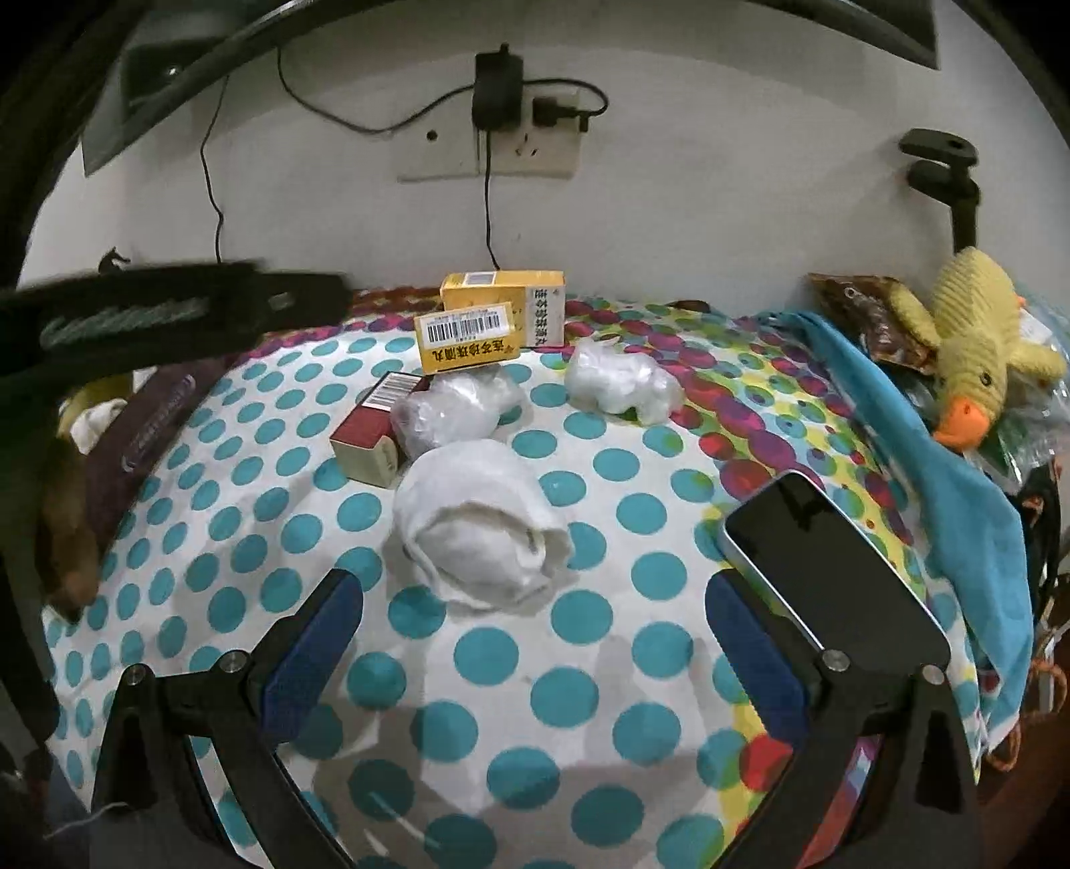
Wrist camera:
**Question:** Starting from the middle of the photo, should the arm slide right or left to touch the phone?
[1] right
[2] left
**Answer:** 1

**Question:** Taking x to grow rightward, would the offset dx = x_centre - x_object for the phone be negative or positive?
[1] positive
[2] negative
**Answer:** 2

